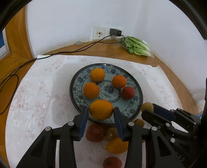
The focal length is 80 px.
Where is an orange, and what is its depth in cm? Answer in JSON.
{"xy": [101, 109], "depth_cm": 11.2}
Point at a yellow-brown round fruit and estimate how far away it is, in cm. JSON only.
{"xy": [146, 106], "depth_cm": 11.3}
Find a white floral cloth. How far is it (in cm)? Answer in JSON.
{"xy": [38, 90], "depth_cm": 15.8}
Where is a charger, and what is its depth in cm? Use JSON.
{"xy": [115, 32], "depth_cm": 37.9}
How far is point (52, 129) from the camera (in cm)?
6.6
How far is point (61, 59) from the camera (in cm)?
25.1
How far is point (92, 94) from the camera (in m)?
0.153
